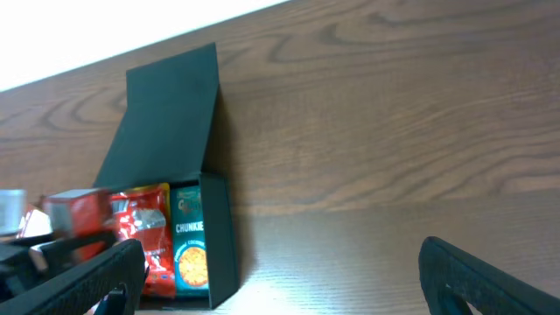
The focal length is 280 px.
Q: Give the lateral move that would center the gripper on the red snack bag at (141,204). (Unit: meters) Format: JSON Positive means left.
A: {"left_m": 0.209}
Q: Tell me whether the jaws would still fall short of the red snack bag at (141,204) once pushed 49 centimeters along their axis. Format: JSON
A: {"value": false}
